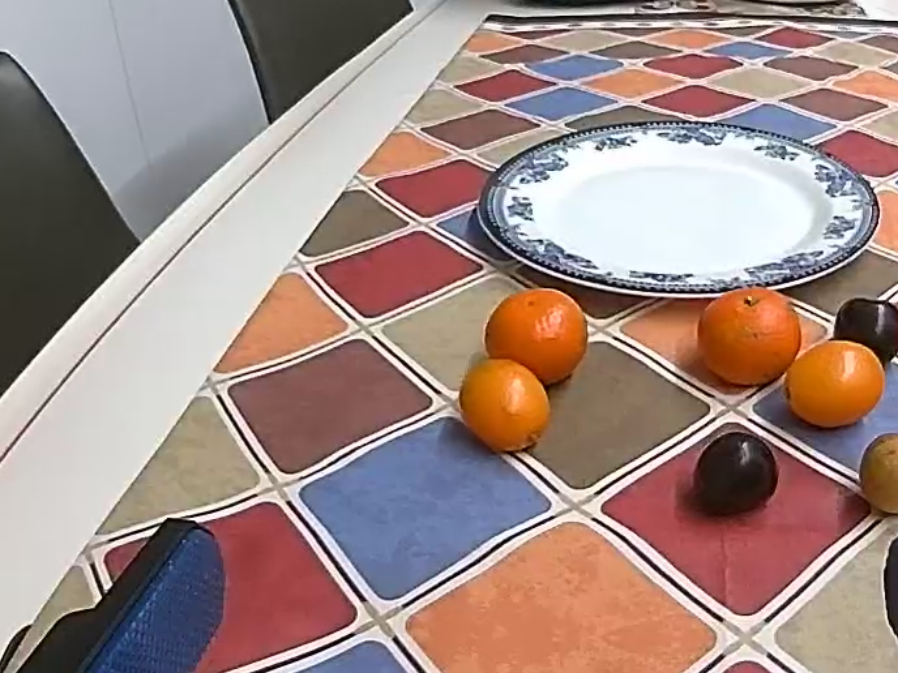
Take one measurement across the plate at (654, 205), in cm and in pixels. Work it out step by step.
Physical size ≈ 21.9 cm
Edges: (478, 208), (877, 208)
Size in the image = 877 - 478 = 399 px
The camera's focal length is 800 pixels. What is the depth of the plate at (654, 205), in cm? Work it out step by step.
Distance from the camera = focal length × physical size / size in the image = 800 × 21.9 / 399 = 43.9 cm
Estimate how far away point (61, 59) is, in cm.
94.3
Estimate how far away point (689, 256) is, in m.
0.399
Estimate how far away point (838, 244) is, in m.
0.381
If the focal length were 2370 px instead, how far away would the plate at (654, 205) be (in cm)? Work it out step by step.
Distance from the camera = focal length × physical size / size in the image = 2370 × 21.9 / 399 = 130.1 cm
